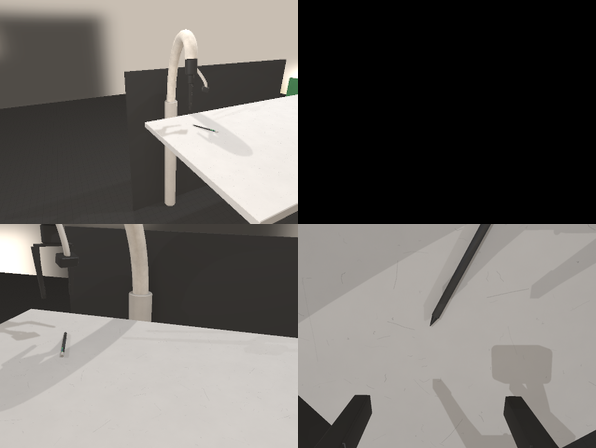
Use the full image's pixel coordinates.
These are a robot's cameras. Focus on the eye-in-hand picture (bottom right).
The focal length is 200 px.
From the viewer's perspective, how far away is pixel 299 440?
18.14 inches

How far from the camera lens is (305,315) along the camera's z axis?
0.18 m

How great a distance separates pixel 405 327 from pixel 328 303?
0.07 meters

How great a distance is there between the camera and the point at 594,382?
0.715ft

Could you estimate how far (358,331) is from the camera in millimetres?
189

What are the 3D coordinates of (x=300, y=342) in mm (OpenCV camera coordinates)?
(-141, 7, 189)

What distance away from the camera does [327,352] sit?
194 millimetres

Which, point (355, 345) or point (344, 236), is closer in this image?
point (344, 236)

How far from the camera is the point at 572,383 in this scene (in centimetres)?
21.7

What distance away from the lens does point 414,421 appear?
0.731 feet

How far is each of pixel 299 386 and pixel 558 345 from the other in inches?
10.30

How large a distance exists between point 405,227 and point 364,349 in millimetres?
116

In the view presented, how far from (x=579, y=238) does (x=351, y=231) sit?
0.19 meters

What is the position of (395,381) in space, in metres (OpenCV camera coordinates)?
(-0.052, 0.047, 0.207)

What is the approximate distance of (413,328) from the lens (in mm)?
190

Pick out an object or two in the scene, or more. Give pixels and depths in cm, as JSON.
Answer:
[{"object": "pen", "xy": [468, 255], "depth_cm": 16.6}]
